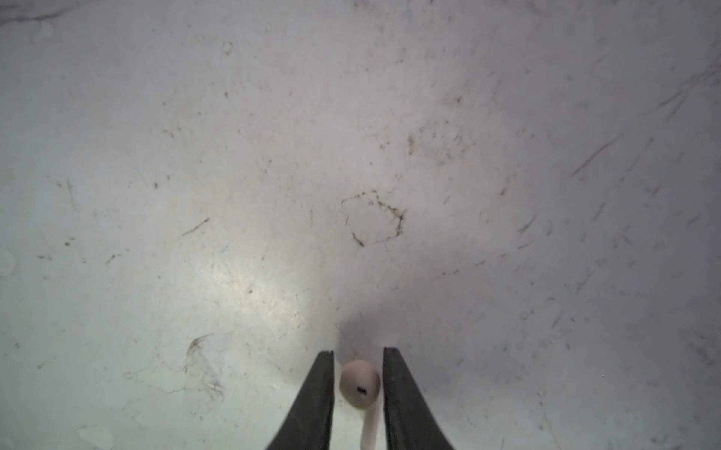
| the pale pinkish earbud observed depth | 3.7 in |
